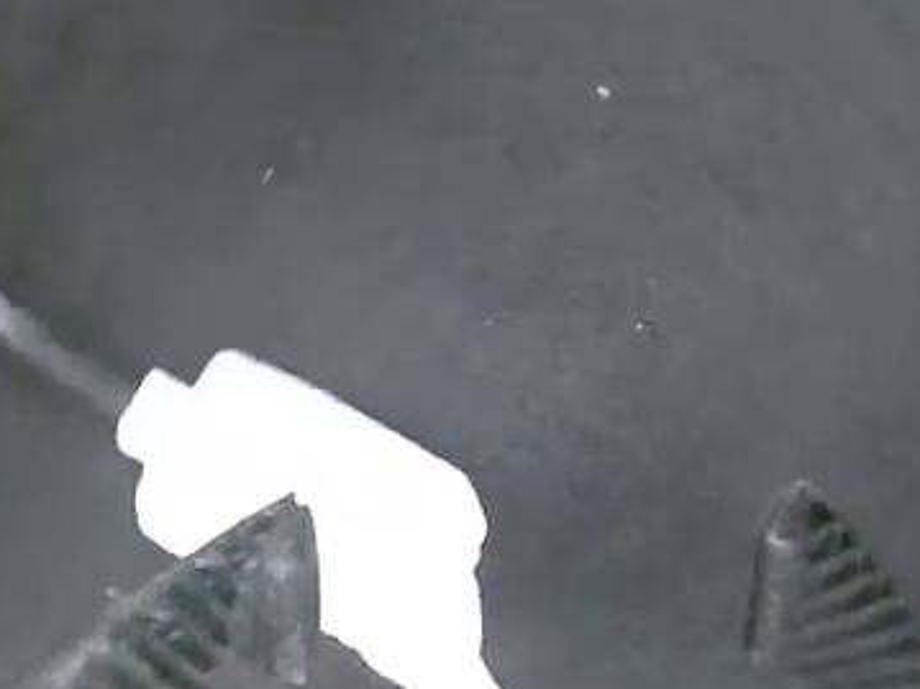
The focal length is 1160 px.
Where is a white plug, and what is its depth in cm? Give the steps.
Location: (247, 439)
Endpoints: (139, 387), (480, 628)
Apparent size = sqrt((480 - 139)^2 + (628 - 387)^2) = 418 px
Actual size ≈ 7.2 cm
Depth = focal length * actual size / apparent size = 1160 * 7.2 / 418 = 20.0 cm
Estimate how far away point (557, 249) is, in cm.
18.7
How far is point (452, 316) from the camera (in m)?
0.189
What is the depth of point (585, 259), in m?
0.188
